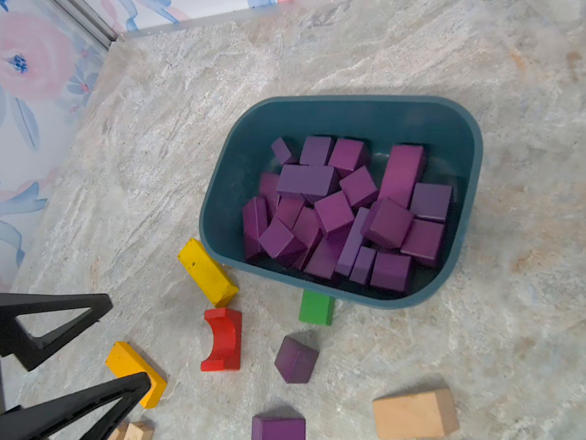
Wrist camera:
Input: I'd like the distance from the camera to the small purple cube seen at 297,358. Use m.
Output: The camera is 0.306m from the small purple cube seen at 297,358.
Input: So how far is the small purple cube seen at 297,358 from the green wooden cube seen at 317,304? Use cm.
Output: Just about 5.0cm.
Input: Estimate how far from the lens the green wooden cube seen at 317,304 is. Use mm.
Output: Estimated at 321mm.
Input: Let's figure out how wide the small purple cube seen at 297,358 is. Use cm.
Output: About 3.7cm across.
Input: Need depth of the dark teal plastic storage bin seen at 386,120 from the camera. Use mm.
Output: Somewhere near 289mm.
